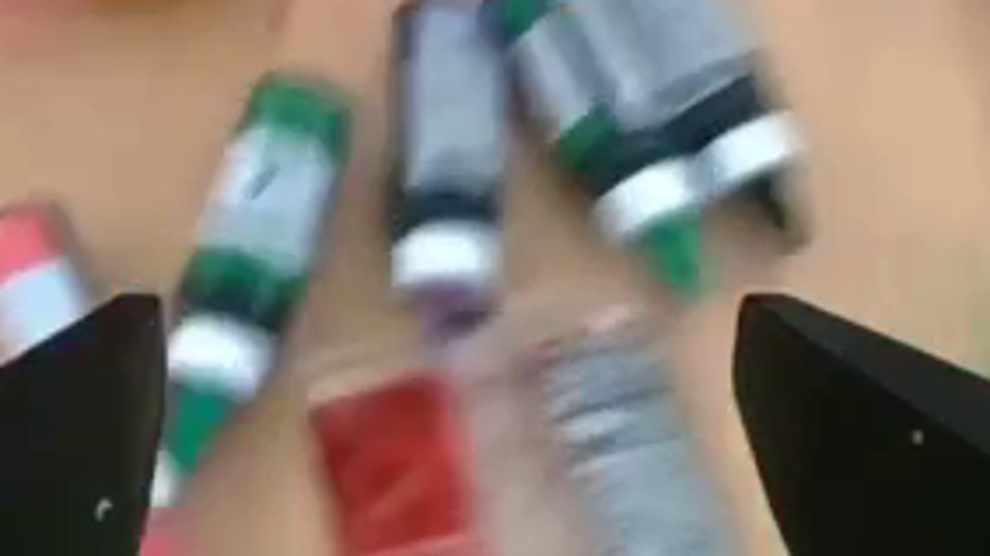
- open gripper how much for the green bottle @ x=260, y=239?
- approx. 3.3 cm
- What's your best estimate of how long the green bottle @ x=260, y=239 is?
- approx. 12.9 cm
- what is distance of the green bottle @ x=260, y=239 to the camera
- approx. 32.3 cm
